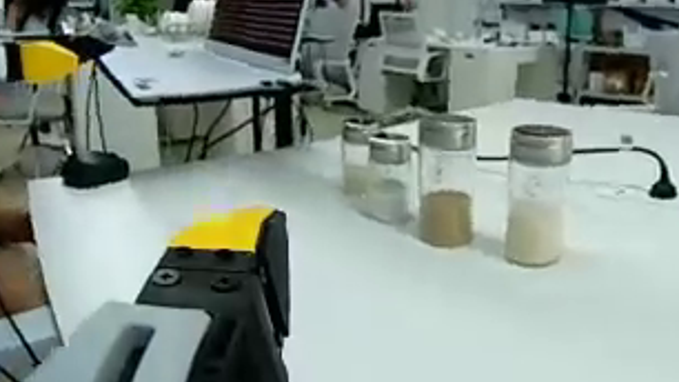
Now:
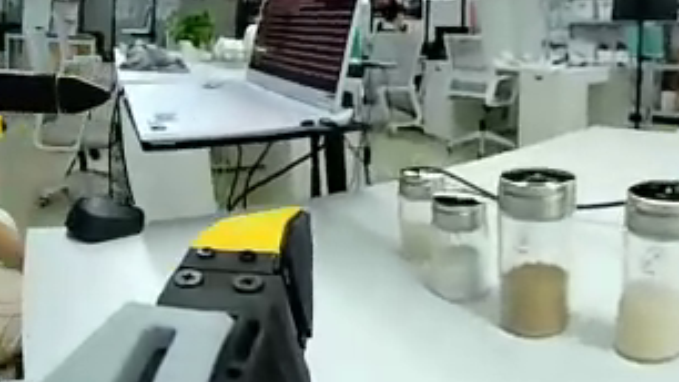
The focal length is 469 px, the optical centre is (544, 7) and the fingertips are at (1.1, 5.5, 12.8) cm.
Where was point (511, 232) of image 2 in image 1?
[428, 164]
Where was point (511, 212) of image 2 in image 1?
[426, 143]
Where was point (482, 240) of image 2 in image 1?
[407, 175]
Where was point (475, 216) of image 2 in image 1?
[402, 152]
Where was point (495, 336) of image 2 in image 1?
[416, 247]
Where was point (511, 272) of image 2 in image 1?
[429, 195]
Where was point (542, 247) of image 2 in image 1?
[450, 172]
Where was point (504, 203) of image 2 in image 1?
[424, 138]
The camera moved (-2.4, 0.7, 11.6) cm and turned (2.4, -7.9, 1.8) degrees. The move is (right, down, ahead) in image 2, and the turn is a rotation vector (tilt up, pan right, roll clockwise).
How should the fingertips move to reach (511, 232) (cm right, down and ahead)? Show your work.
Match in image 1: (428, 164)
Lens distortion: too large to triangulate
Depth: about 29.1 cm
Right of the camera: about -2.3 cm
Down from the camera: about 15.2 cm
Offset = (right, down, depth) - fingertips = (-2.3, 15.2, 29.1) - (1.1, 5.5, 12.8) = (-3.4, 9.7, 16.3) cm
Would closing now pinch that exact spot? no
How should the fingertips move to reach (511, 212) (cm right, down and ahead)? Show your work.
Match in image 1: (426, 143)
Lens distortion: too large to triangulate
Depth: about 29.1 cm
Right of the camera: about -2.2 cm
Down from the camera: about 13.7 cm
Offset = (right, down, depth) - fingertips = (-2.2, 13.7, 29.1) - (1.1, 5.5, 12.8) = (-3.3, 8.2, 16.3) cm
Would closing now pinch that exact spot? no
